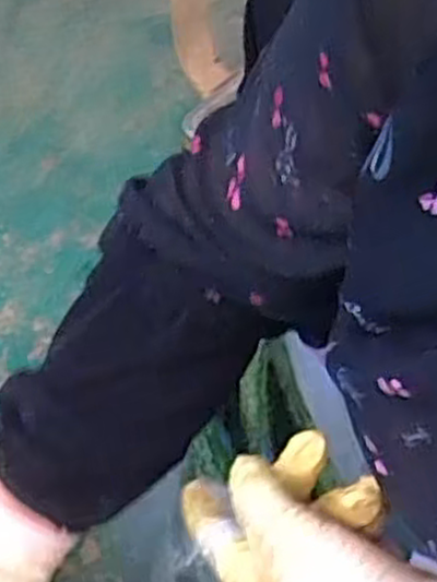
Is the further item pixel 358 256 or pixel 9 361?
pixel 9 361

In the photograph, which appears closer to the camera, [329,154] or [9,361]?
[329,154]

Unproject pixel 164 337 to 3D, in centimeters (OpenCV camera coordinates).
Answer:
(-2.7, 2.3, 40.6)

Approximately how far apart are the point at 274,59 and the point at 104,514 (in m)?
0.263

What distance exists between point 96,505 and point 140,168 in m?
0.833

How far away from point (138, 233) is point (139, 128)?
908mm

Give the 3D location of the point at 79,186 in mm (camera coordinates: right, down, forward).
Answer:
(-198, -148, 1150)

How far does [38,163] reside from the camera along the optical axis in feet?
3.833

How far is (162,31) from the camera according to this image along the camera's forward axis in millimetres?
1444

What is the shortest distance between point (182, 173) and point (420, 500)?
0.619 ft

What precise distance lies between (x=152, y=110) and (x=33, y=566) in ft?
3.104

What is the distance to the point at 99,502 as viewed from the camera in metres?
0.446

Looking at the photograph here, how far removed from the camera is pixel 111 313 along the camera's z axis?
1.360 feet

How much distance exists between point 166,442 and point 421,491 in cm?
17.8

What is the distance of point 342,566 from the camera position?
1.026 feet

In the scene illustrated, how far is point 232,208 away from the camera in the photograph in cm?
36.2

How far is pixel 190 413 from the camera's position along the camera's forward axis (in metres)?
0.437

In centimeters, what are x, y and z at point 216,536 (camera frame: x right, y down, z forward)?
(-0.1, 11.1, 37.4)

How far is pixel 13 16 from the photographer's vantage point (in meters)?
1.425

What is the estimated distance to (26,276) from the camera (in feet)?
3.294
